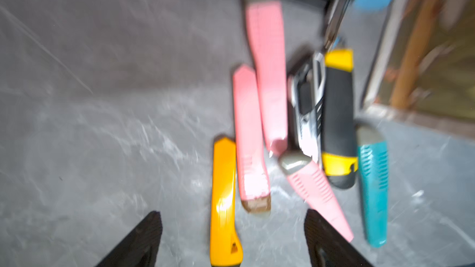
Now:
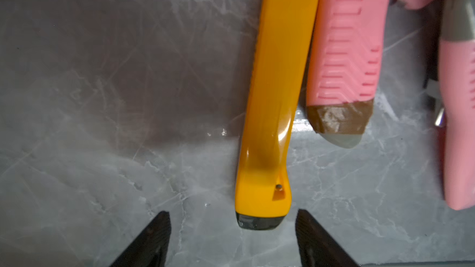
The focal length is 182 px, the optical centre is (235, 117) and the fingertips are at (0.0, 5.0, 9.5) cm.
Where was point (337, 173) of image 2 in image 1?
[269, 231]
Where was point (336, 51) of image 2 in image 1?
[247, 176]
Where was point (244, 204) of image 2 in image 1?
[215, 257]
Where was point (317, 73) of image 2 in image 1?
[241, 186]
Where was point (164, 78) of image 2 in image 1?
[169, 190]
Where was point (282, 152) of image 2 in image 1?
[232, 222]
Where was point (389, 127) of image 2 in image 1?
[288, 203]
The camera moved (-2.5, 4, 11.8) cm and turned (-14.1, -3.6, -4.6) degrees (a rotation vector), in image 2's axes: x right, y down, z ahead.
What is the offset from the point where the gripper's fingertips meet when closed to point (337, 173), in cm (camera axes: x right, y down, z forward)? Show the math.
Same point in image 1: (269, 231)
Lens distortion: small
With the camera's turn undone = (269, 231) rotated by (14.1, 3.6, 4.6) degrees = (270, 179)
Shift in x = 270 - 337 = -67 px
Pixels from centre = 270 - 235 = 35 px
Depth = (focal length * move right - pixels from centre * move ahead) / shift = (182 * (-2.5) - 35 * 11.8) / (-67) = (-455 - 413) / (-67) = -868 / (-67) = 13.0 cm
Right of the camera ~ 7.4 cm
Down from the camera ~ 3.8 cm
From the fingertips = (right, down, depth) - fingertips = (7.4, 3.8, 13.0) - (0.0, 5.0, 9.5) = (7.4, -1.2, 3.5) cm
If I closed now, would that point be between the fingertips? no
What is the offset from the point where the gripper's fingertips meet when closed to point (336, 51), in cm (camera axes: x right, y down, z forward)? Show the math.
Same point in image 1: (247, 176)
Lens distortion: small
With the camera's turn undone = (247, 176) rotated by (14.1, 3.6, 4.6) degrees = (255, 131)
Shift in x = 255 - 336 = -81 px
Pixels from centre = 255 - 235 = 20 px
Depth = (focal length * move right - pixels from centre * move ahead) / shift = (182 * (-2.5) - 20 * 11.8) / (-81) = (-455 - 236) / (-81) = -691 / (-81) = 8.5 cm
Right of the camera ~ 4.8 cm
Down from the camera ~ -2.9 cm
From the fingertips = (right, down, depth) - fingertips = (4.8, -2.9, 8.5) - (0.0, 5.0, 9.5) = (4.8, -7.9, -1.0) cm
If I closed now, would that point be between the fingertips? no
